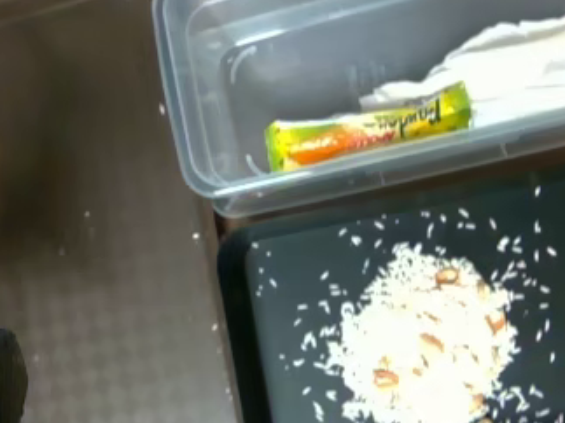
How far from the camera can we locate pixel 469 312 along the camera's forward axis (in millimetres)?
370

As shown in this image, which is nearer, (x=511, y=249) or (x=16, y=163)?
(x=511, y=249)

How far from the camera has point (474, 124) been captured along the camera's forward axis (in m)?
0.36

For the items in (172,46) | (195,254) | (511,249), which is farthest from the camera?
(195,254)

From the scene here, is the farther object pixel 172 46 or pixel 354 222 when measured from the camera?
pixel 354 222

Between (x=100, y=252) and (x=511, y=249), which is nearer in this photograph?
(x=511, y=249)

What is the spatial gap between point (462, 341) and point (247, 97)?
0.728 ft

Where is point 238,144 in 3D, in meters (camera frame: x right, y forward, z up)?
(-0.031, 0.403, 0.048)

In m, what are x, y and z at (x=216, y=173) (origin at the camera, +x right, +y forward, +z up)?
(-0.038, 0.331, 0.022)

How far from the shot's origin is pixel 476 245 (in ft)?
1.23

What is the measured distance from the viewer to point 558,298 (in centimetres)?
36.3

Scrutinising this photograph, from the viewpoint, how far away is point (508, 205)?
0.37 m

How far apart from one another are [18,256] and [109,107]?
0.422ft

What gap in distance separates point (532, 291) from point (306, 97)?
199 millimetres

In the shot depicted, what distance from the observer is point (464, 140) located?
34.0 centimetres

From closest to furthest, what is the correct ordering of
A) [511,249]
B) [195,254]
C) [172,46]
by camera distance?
[172,46]
[511,249]
[195,254]

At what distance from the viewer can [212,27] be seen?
1.230 ft

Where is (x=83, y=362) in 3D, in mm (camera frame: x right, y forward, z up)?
(-141, 412, -106)

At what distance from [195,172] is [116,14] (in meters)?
0.19

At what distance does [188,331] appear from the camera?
1.315 feet

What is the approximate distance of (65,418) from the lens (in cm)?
41.1

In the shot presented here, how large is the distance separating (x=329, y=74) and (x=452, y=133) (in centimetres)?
10.3
